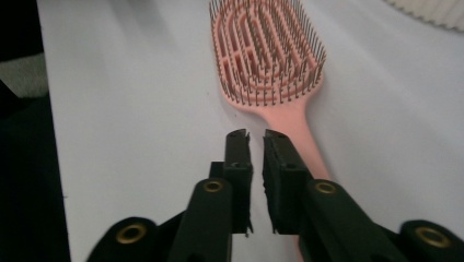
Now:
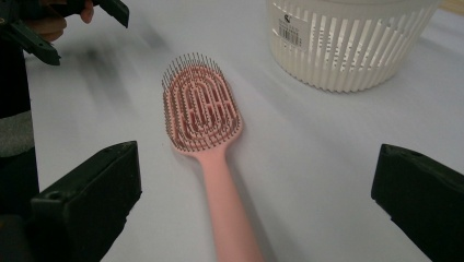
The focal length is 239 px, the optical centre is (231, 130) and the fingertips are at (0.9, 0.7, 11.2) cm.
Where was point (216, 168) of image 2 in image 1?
[294, 131]
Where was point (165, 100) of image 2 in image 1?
[213, 33]
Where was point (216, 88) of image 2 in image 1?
[284, 21]
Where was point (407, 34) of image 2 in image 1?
out of view
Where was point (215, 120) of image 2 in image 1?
[285, 64]
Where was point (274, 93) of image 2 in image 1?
[366, 31]
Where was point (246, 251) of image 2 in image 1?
out of view
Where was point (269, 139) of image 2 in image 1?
[362, 96]
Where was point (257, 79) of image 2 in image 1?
[340, 10]
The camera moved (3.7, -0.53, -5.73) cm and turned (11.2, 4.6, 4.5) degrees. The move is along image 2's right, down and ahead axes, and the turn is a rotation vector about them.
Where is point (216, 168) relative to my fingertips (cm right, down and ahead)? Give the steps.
Match in image 1: (294, 131)
Lens distortion: small
Corrected for the turn = (294, 131) rotated by (-11.2, -4.6, -4.5) degrees = (276, 174)
Shift in x = 276 − 216 = 60 px
Pixels from centre = 276 − 231 = 45 px
Depth = (focal length × move right − pixels from centre × move ahead) ÷ shift = (239 × 3.7 − 45 × (-5.73)) ÷ 60 = (884.3 − (-257.85)) ÷ 60 = 1142.15 ÷ 60 = 19.0 cm
Right of the camera = (x − centre x) × depth ÷ focal length = (216 − 231) × 19.0 ÷ 239 = -1.2 cm
Down from the camera = (y − centre y) × depth ÷ focal length = (168 − 130) × 19.0 ÷ 239 = 3.0 cm
From the fingertips = (right, down, depth) − fingertips = (-1.2, 3.0, 19.0) − (0.9, 0.7, 11.2) = (-2.1, 2.3, 7.8) cm
Would the fingertips close on that exact spot? no
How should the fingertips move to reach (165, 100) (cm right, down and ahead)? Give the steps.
Match in image 1: (213, 33)
Lens distortion: small
Corrected for the turn = (213, 33) rotated by (-11.2, -4.6, -4.5) degrees = (190, 86)
Shift in x = 190 − 165 = 25 px
Pixels from centre = 190 − 231 = -41 px
Depth = (focal length × move right − pixels from centre × move ahead) ÷ shift = (239 × 3.7 − (-41) × (-5.73)) ÷ 25 = (884.3 − 234.93) ÷ 25 = 649.37 ÷ 25 = 26.0 cm
Right of the camera = (x − centre x) × depth ÷ focal length = (165 − 231) × 26.0 ÷ 239 = -7.2 cm
Down from the camera = (y − centre y) × depth ÷ focal length = (100 − 130) × 26.0 ÷ 239 = -3.3 cm
From the fingertips = (right, down, depth) − fingertips = (-7.2, -3.3, 26.0) − (0.9, 0.7, 11.2) = (-8.1, -4.0, 14.8) cm
Would the fingertips close on that exact spot? no
